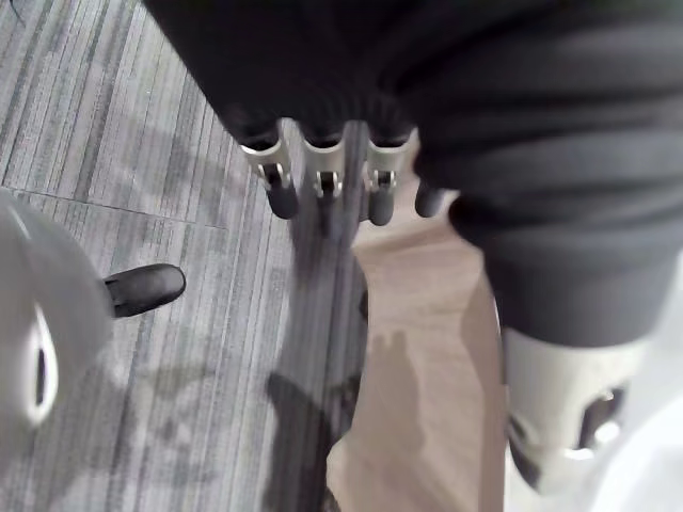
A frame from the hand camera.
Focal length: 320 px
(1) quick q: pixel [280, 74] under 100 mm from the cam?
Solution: yep
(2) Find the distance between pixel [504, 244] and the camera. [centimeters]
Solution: Roughly 6.1 cm from the viewpoint.
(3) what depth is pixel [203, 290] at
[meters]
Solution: It's 0.624 m away.
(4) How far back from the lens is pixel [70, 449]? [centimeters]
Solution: It's 52.0 cm away.
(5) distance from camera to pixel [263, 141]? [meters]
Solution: It's about 0.125 m away.
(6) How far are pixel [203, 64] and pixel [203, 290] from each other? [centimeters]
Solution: They're about 60.8 cm apart.
